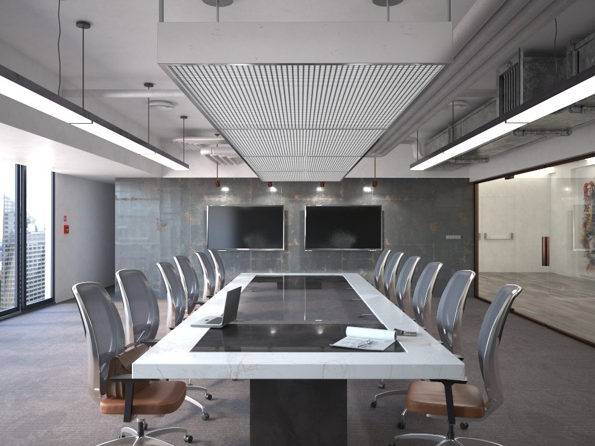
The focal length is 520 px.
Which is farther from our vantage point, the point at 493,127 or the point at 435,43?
the point at 493,127

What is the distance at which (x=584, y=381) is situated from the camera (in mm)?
5077

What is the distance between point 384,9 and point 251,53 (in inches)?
93.5

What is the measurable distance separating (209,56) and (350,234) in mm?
8572

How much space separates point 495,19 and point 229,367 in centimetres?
265

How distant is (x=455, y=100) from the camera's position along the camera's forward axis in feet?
24.5

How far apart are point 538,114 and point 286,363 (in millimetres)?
2943

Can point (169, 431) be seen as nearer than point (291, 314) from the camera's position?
Yes

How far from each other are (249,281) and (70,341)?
2.48m

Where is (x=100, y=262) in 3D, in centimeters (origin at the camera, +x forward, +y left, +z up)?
(1236, 472, -95)

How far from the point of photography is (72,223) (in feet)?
35.5

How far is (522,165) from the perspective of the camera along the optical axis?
831 cm

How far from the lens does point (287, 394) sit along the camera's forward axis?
3.31m

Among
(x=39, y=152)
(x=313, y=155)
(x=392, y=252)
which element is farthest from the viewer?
(x=392, y=252)

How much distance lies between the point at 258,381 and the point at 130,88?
4.92 metres

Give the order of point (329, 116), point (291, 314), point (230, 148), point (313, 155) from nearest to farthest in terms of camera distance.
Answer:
point (329, 116), point (291, 314), point (313, 155), point (230, 148)

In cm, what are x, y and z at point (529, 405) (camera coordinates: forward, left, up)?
(441, -198, -156)

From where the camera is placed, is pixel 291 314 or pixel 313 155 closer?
pixel 291 314

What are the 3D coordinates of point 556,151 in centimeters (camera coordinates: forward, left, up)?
(718, -362, 99)

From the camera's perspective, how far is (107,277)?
12810 mm

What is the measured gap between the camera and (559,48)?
17.3ft

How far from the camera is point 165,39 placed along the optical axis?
94.2 inches

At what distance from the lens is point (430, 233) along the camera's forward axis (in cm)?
1088
